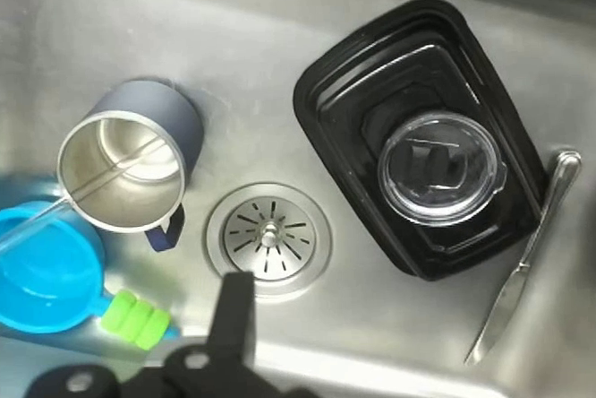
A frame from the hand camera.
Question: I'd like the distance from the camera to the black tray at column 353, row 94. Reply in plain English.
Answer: The camera is separated from the black tray at column 353, row 94 by 492 millimeters.

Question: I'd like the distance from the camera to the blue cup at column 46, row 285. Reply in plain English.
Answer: The camera is separated from the blue cup at column 46, row 285 by 597 millimeters.

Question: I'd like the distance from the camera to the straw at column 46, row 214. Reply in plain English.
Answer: The camera is separated from the straw at column 46, row 214 by 545 millimeters.

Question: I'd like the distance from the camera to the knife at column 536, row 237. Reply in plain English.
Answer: The camera is separated from the knife at column 536, row 237 by 570 millimeters.

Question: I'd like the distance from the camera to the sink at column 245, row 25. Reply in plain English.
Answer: The camera is separated from the sink at column 245, row 25 by 516 millimeters.

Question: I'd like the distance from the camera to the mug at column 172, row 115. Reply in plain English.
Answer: The camera is separated from the mug at column 172, row 115 by 495 millimeters.

